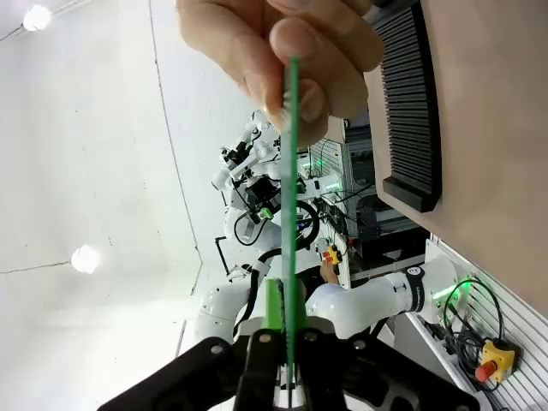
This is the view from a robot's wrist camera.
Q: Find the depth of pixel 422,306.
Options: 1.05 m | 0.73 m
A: 0.73 m
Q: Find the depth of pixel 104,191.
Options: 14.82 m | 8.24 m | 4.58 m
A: 4.58 m
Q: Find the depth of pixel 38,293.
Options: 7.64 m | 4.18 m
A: 4.18 m
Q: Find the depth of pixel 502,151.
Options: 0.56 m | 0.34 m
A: 0.34 m
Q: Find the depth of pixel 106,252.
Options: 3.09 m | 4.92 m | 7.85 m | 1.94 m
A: 4.92 m
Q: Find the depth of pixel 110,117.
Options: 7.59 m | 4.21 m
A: 4.21 m
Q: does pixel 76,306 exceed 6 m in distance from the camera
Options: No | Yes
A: No
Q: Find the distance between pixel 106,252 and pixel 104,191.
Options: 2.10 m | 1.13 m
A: 1.13 m
